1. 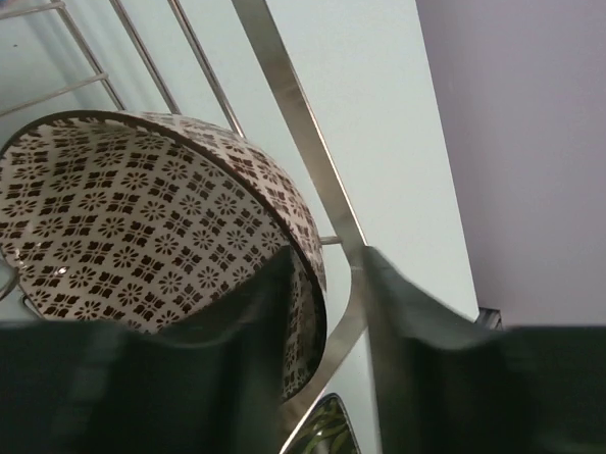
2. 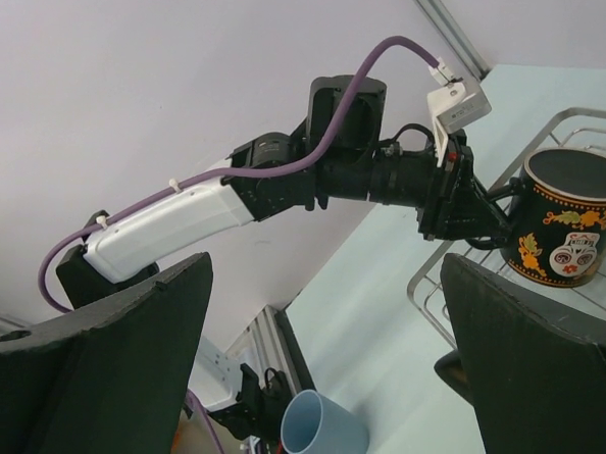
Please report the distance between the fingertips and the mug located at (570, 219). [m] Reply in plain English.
I'd put it at 0.320 m.

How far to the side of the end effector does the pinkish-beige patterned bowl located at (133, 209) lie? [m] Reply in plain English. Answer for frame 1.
Roughly 0.073 m to the left.

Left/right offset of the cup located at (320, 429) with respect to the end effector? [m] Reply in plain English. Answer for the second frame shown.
Looks like 0.010 m to the left.

